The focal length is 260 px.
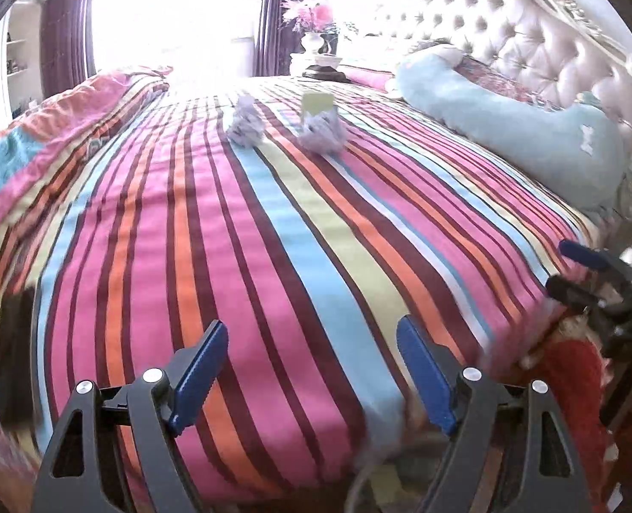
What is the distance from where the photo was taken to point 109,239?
0.708 ft

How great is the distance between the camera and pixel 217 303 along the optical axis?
181mm

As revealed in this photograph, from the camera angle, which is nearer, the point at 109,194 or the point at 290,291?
the point at 290,291

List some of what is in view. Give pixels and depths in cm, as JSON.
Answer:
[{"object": "bed", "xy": [312, 245], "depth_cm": 23.3}]

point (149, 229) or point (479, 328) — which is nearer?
point (479, 328)

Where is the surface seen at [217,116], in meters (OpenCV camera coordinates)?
(-0.229, -0.329, 0.523)

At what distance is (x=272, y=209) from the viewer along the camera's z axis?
268mm

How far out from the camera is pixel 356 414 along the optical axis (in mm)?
144

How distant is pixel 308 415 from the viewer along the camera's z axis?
0.457 feet

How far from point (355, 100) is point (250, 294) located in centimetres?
82.6

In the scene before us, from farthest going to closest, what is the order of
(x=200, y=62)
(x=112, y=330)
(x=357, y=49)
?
(x=200, y=62), (x=357, y=49), (x=112, y=330)

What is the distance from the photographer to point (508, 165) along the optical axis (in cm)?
49.7

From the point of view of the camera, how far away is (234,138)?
1.259 feet

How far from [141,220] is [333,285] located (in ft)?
0.72

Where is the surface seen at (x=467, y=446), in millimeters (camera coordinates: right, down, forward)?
(37, 45, 42)

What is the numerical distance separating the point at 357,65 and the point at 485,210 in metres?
1.31

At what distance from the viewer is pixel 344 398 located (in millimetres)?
148
